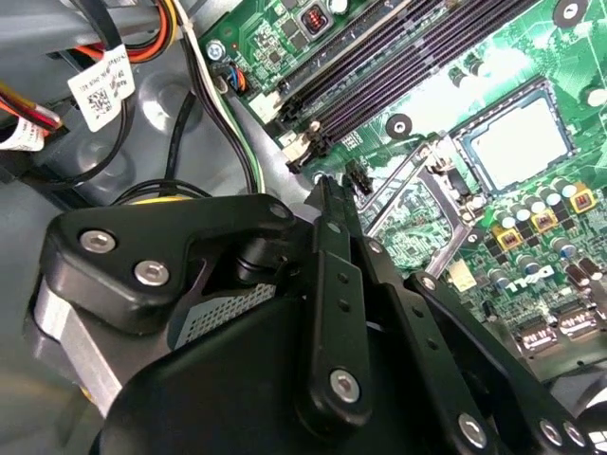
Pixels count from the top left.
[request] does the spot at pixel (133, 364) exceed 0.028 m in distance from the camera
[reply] yes
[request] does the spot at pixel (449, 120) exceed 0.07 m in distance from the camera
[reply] yes
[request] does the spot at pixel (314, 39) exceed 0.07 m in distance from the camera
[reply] yes
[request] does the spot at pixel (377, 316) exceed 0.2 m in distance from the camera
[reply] no
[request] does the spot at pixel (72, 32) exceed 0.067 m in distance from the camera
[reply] yes
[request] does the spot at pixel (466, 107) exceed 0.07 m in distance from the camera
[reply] yes
